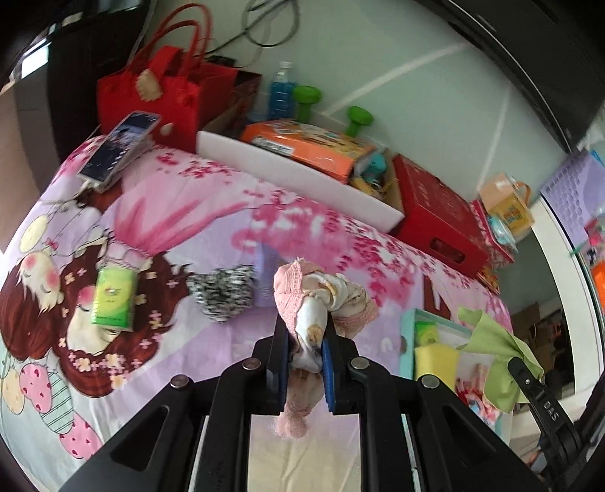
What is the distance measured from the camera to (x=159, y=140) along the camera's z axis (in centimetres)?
35.2

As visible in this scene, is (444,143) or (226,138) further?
(444,143)

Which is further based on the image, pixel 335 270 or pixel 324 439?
pixel 335 270

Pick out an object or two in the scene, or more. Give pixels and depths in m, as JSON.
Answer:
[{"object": "yellow sponge", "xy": [434, 361], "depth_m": 0.242}, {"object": "printed sheet", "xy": [180, 234], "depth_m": 0.268}, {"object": "leopard-print scrunchie", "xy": [223, 294], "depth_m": 0.215}, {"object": "green tissue pack", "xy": [113, 298], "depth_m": 0.178}]

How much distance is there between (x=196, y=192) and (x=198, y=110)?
6.09 inches

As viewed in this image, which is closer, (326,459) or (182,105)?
(326,459)

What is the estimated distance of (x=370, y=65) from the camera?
0.419 m

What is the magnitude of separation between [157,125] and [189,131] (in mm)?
82

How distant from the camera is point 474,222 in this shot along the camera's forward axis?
1.921 feet

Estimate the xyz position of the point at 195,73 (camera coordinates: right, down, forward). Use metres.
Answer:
(-0.193, -0.340, 0.286)

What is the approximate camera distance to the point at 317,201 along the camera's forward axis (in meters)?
0.414

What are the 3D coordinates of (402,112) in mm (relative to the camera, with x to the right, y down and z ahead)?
(281, -409, 506)

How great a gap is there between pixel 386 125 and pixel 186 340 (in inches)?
26.72

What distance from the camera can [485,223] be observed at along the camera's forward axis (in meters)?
0.568

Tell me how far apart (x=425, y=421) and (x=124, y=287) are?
260 millimetres

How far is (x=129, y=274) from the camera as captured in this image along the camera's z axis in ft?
0.648

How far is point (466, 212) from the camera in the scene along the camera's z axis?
595mm

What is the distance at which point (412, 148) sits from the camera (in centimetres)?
58.2
